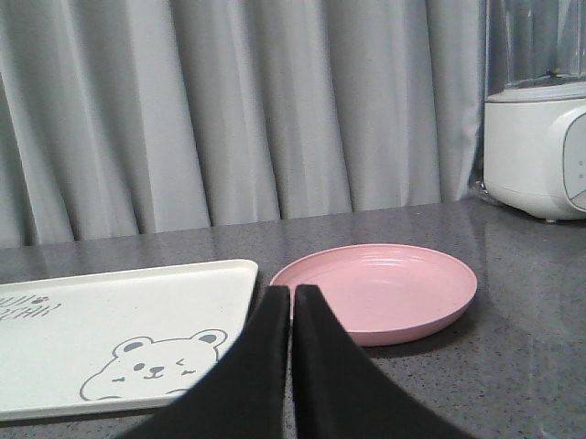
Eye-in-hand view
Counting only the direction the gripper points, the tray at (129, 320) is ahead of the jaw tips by 12.0 in.
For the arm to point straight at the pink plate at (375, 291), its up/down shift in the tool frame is 7.2 in down.
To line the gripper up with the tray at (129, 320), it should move 6.6 in to the left and 8.5 in down.
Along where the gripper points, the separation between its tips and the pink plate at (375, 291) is 12.1 in.
